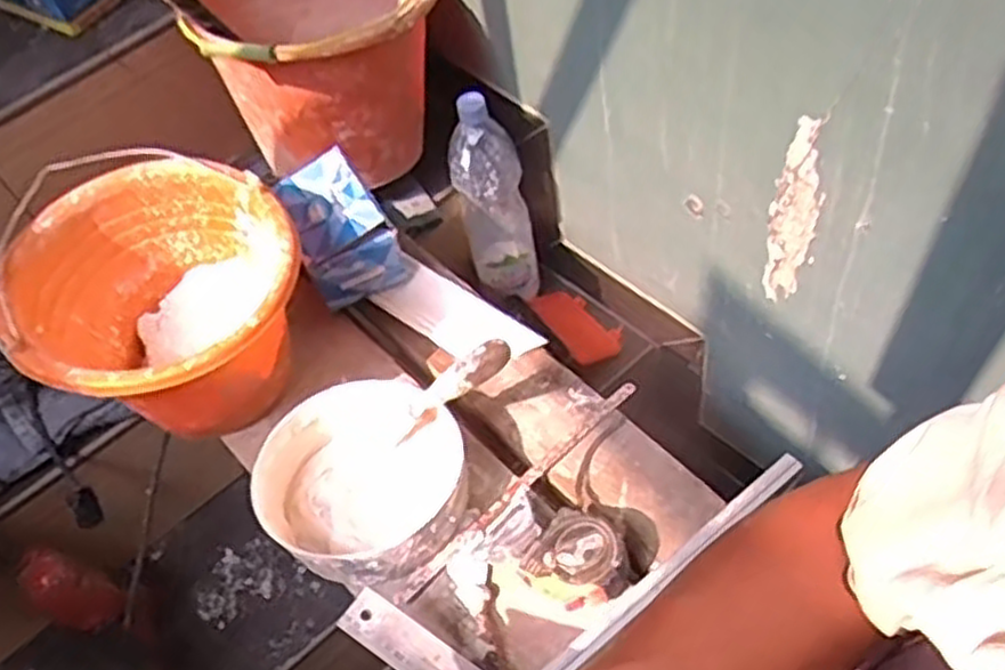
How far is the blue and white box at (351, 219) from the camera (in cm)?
89.0
